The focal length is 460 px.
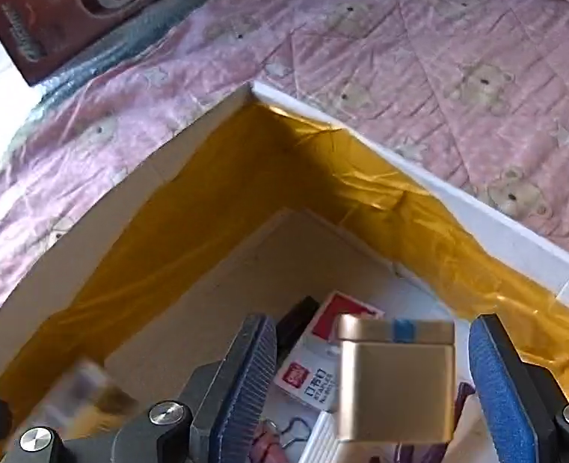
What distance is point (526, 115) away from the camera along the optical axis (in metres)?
0.338

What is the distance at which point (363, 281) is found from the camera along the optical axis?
293mm

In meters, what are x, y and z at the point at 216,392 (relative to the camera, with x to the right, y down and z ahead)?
(-0.015, 0.033, 0.090)

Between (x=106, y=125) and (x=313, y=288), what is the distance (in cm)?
30.1

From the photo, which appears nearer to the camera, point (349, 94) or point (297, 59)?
point (349, 94)

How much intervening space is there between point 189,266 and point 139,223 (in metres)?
0.057

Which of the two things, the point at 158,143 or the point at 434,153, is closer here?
the point at 434,153

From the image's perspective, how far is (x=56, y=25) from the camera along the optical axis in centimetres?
52.3

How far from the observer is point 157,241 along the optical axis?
0.264 m

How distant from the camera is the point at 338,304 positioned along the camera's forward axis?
277mm

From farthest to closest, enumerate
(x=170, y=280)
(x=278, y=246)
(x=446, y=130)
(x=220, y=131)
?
(x=446, y=130)
(x=278, y=246)
(x=170, y=280)
(x=220, y=131)

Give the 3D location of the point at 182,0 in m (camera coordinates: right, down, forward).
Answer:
(-0.146, -0.298, 0.544)

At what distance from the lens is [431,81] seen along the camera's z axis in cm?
38.5

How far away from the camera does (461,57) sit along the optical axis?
0.390 m

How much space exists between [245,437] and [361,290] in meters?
0.208

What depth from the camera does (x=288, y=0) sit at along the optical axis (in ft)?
1.632

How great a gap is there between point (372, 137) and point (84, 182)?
0.276 meters

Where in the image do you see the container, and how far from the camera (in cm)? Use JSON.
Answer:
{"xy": [523, 248], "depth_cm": 16.4}

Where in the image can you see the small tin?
(396, 383)
